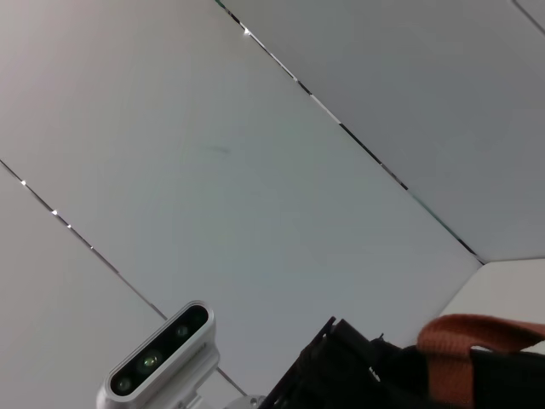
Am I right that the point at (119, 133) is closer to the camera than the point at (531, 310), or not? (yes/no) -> no
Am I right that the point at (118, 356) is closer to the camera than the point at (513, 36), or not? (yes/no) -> no
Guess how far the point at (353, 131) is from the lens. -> 86.3 cm
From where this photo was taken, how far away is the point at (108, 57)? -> 83.6 cm
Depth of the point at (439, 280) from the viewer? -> 87.3 cm
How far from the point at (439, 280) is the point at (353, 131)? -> 29.0 cm
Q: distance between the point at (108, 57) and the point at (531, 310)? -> 72.2 cm
